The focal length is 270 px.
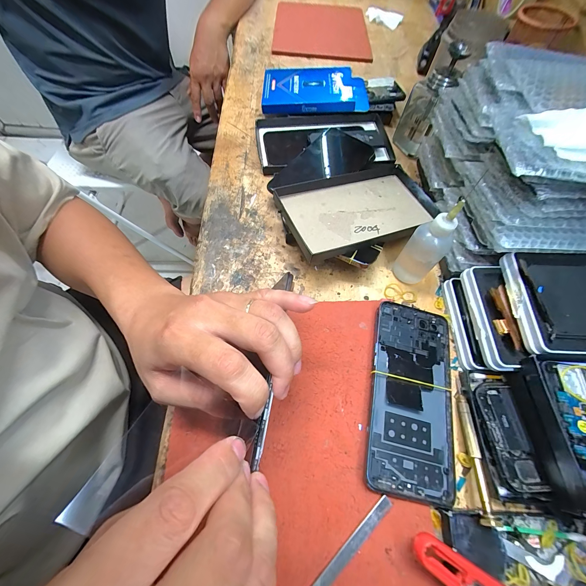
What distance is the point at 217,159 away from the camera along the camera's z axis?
14.72 inches

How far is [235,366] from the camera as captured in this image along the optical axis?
0.146 metres

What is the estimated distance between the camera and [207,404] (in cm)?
17.8

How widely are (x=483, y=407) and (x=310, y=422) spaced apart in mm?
151

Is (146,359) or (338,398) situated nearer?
(146,359)

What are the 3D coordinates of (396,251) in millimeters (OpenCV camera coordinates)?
(124, -50, 319)

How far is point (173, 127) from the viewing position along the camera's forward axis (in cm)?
67.0

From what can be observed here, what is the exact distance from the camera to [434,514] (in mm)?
208

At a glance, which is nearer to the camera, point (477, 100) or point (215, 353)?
point (215, 353)

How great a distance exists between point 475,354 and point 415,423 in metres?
0.090

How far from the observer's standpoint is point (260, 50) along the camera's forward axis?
51.4 cm

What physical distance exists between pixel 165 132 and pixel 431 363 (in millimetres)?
746

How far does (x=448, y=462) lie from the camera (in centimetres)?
21.7

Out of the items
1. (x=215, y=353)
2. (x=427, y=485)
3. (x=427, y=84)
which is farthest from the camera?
(x=427, y=84)

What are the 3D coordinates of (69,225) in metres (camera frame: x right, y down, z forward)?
(-0.249, -0.075, 0.296)

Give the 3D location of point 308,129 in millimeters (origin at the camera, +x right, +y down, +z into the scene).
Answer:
(22, -241, 393)

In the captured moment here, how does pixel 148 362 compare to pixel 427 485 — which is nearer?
pixel 148 362

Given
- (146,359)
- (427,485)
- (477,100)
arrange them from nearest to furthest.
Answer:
(146,359)
(427,485)
(477,100)

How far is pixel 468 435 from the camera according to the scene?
224 mm

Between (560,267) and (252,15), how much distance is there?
2.451 ft

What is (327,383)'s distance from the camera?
245 millimetres

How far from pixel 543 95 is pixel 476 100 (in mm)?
58

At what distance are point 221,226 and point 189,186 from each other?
428 millimetres
